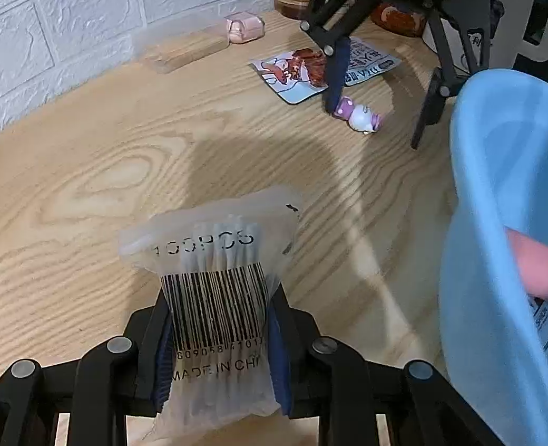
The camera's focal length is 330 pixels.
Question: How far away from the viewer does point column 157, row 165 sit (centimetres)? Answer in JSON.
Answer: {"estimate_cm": 18.8}

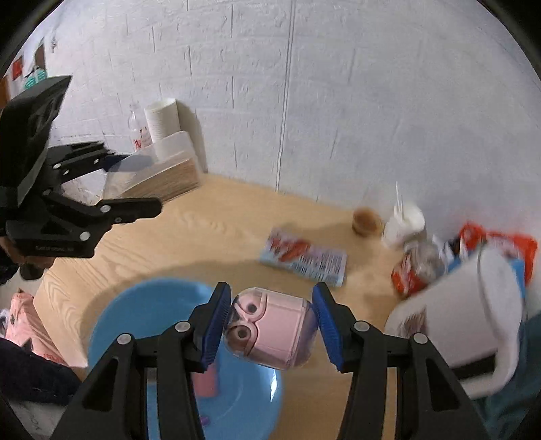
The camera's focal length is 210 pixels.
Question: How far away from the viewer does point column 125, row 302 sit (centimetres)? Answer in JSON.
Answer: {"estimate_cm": 20.0}

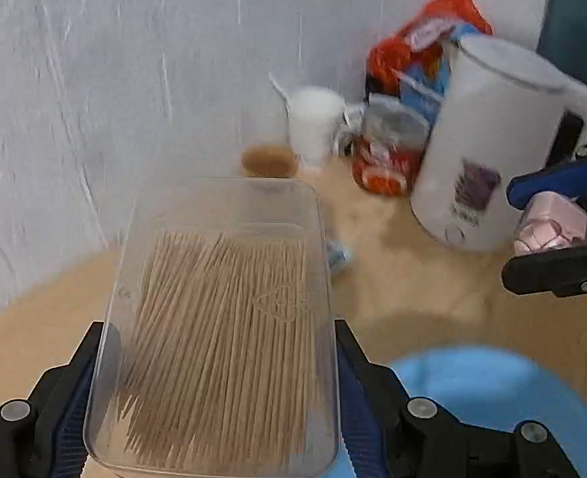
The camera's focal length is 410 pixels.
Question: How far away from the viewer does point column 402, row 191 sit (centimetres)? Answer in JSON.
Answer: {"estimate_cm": 48.1}

